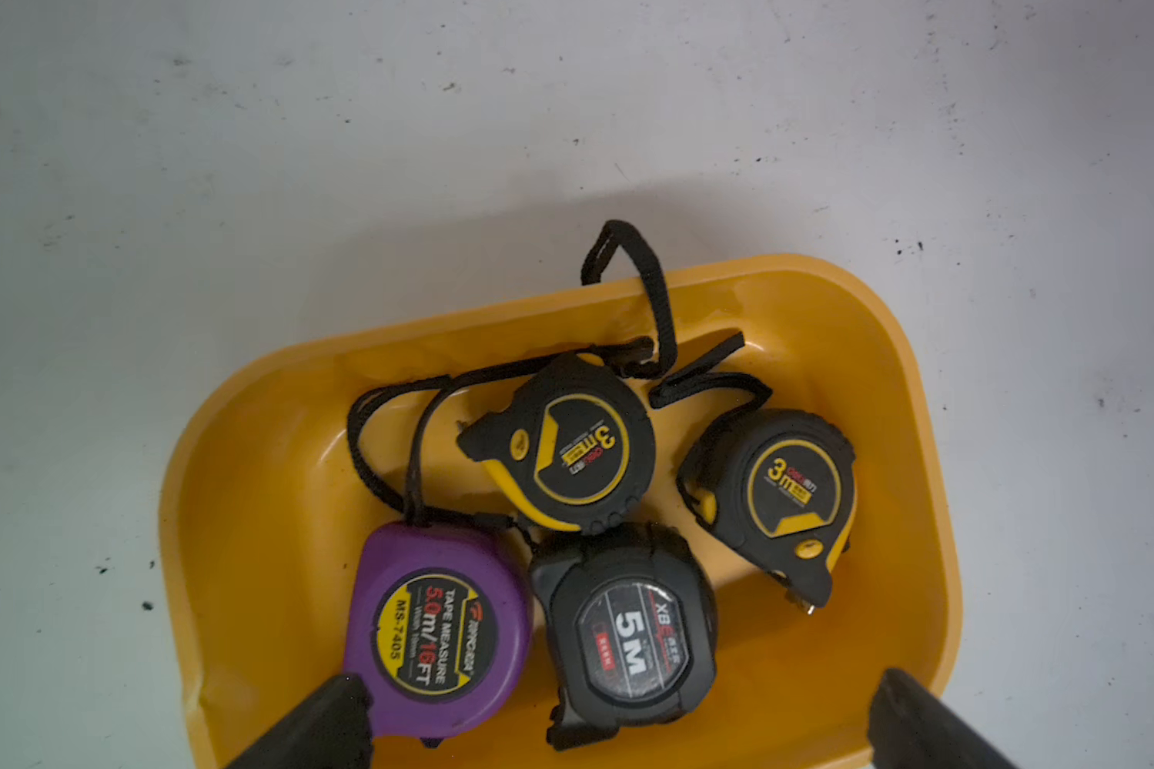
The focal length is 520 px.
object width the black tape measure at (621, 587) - 6.2cm
